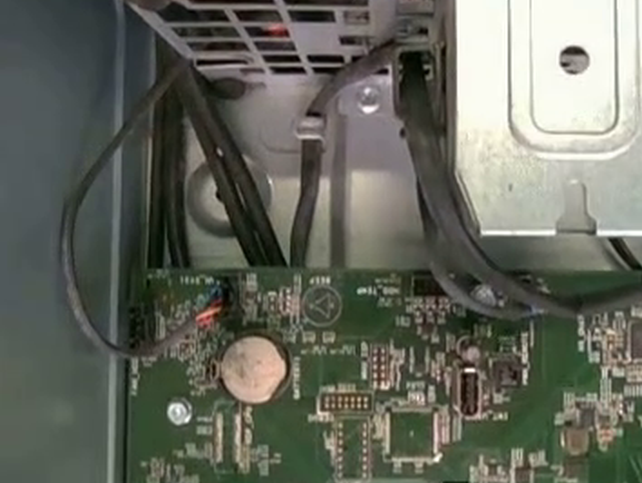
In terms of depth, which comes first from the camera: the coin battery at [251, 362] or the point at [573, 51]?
the point at [573, 51]
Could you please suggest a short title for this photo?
Inside a computer case
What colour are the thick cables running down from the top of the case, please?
The thick cables are black or dark grey.
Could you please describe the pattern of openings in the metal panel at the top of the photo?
The panel has a grid of rectangular openings.
